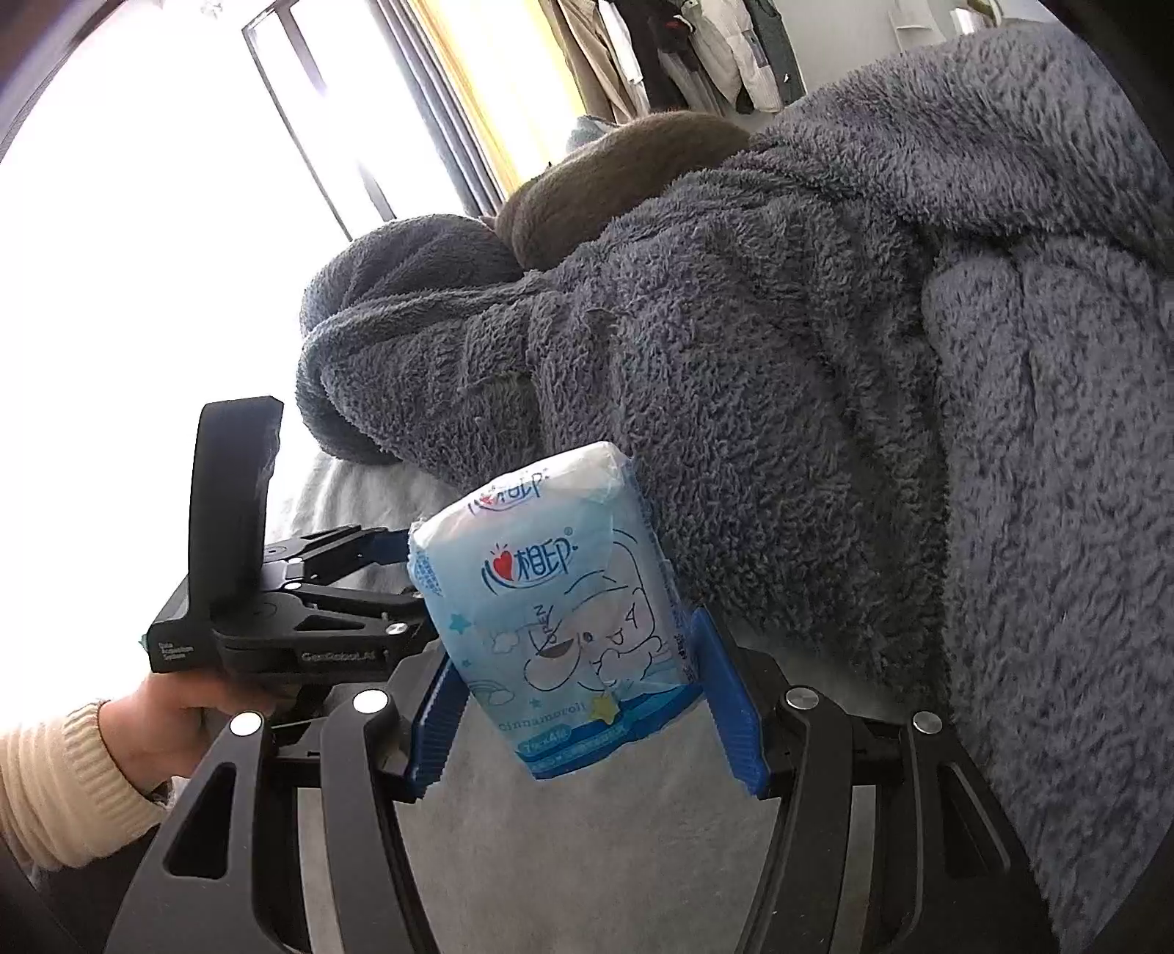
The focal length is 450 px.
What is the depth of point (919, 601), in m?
0.10
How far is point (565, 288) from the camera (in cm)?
23.9
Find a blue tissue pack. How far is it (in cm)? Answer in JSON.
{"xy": [557, 624], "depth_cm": 9.6}
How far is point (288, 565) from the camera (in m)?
0.17
